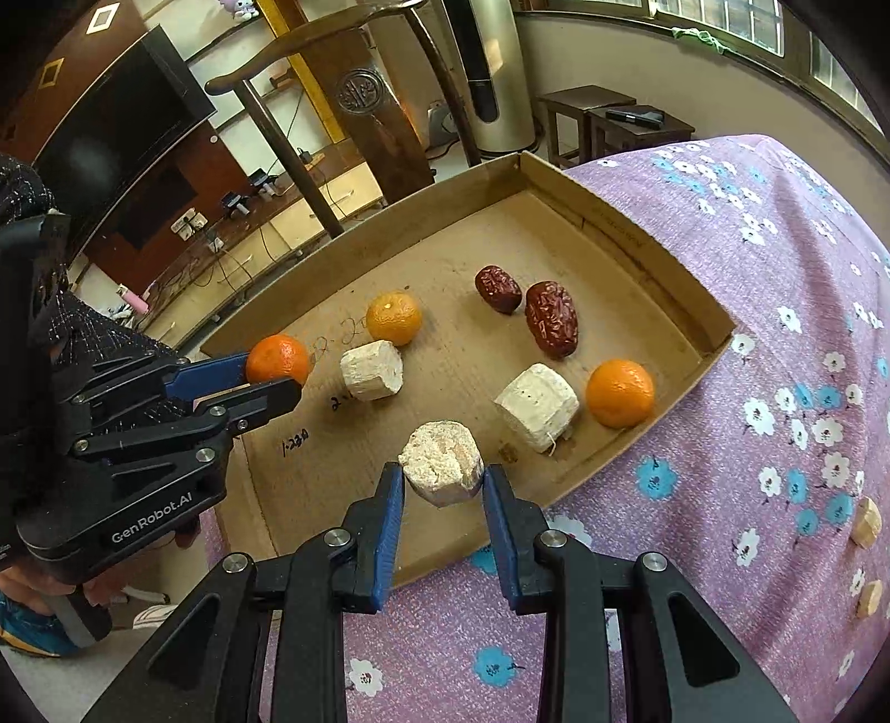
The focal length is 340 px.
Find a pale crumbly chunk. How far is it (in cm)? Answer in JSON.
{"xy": [443, 470], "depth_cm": 11.3}
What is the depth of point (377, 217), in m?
0.222
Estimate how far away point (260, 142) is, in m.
1.286
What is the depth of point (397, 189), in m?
0.639
